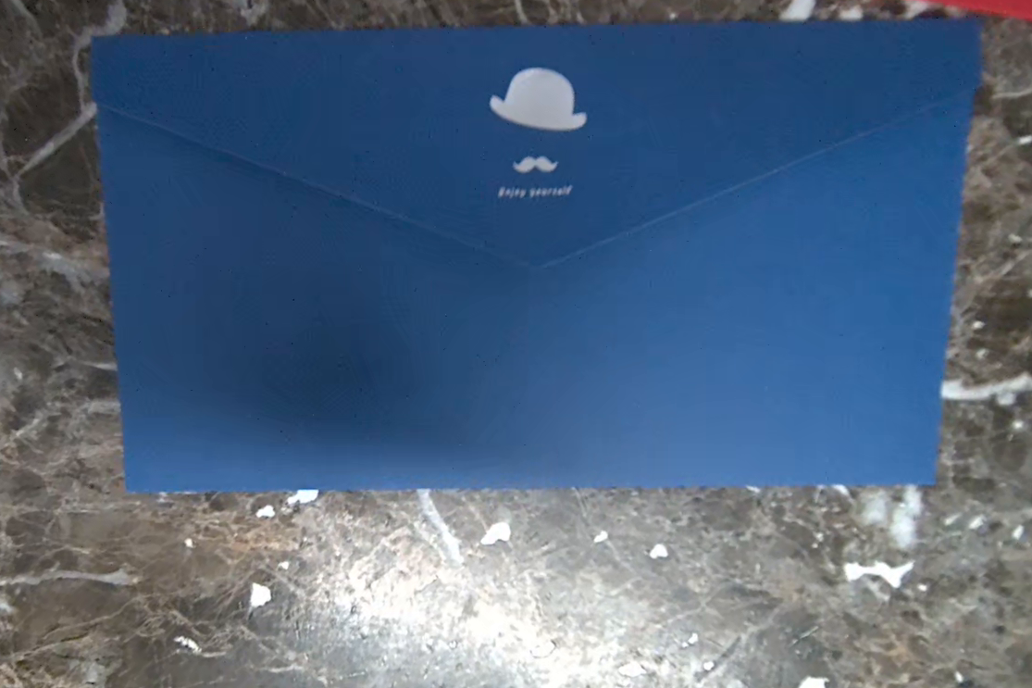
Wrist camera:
Give me the depth of the plain blue envelope. Tell me briefly.
Answer:
16.2 cm.
Measure the plain blue envelope for me, longest side. Tell me briefly.
Answer:
Approximately 21.9 cm.
